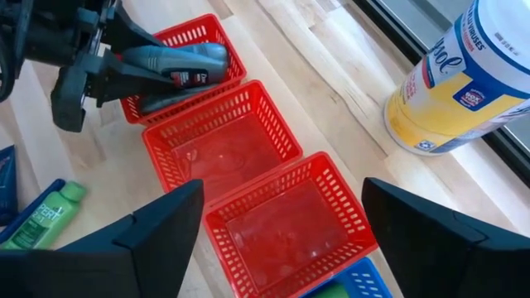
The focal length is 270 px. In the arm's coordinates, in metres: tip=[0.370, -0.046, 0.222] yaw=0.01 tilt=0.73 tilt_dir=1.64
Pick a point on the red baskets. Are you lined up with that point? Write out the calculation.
Red baskets: at (248, 157)
Going straight down, the gripper lands at: (282, 231)
Error right in the image ≈ -0.042 m
Error up in the image ≈ 0.092 m
Image right, in the arm's axes = (cos(yaw), sin(yaw)) = (cos(0.01), sin(0.01)) = (1.000, 0.010)
Image up, in the arm's axes = (-sin(yaw), cos(yaw)) = (-0.010, 1.000)
Move = error right * image right + error up * image up = -0.042 * (1.000, 0.010) + 0.092 * (-0.010, 1.000) = (-0.043, 0.092) m
Target = tip + move = (0.370, -0.046) + (-0.043, 0.092) = (0.327, 0.046) m
Length of the move = sqrt((-0.043)^2 + 0.092^2) = 0.102 m
Lined up (within 0.02 m)? 0.102 >= 0.02, so no
